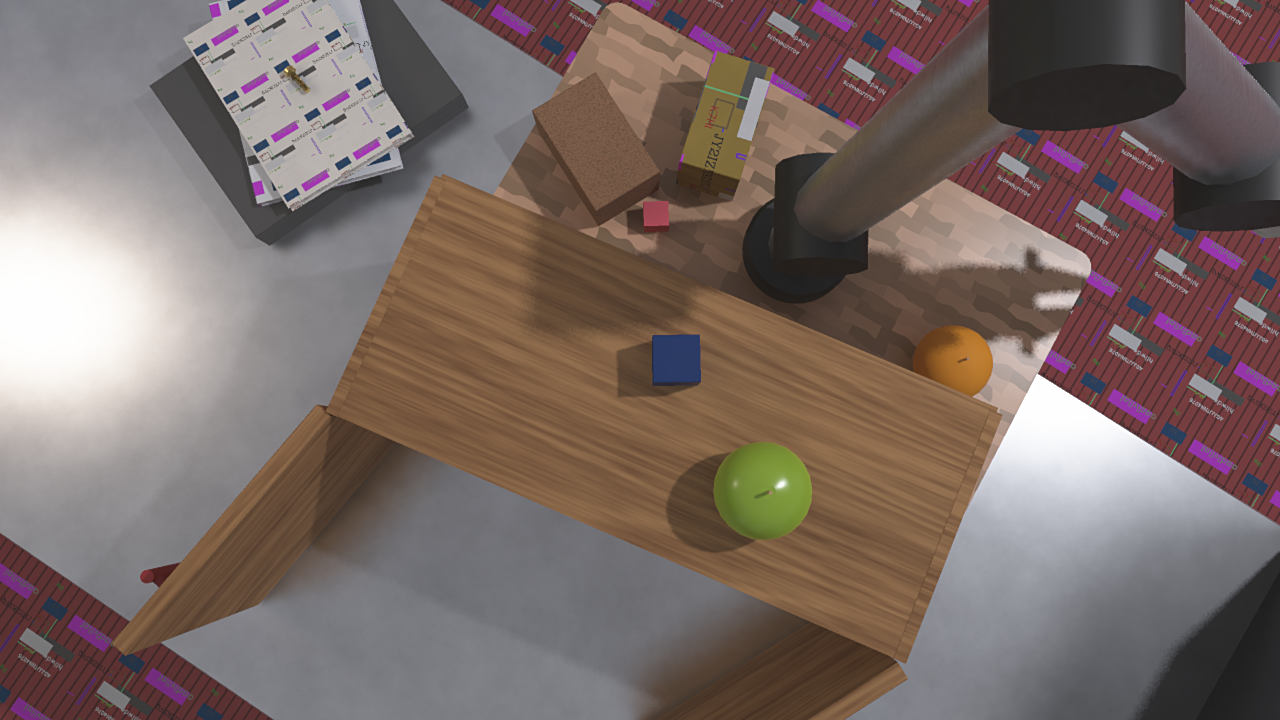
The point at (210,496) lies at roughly 966 mm from the camera.
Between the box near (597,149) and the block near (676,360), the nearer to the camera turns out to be the block.
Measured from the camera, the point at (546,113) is 941 mm away.
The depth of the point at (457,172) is 1001 mm.
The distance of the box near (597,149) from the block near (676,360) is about 328 mm.
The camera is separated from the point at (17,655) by 1547 mm.
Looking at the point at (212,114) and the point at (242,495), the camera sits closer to the point at (242,495).
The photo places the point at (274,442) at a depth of 972 mm.
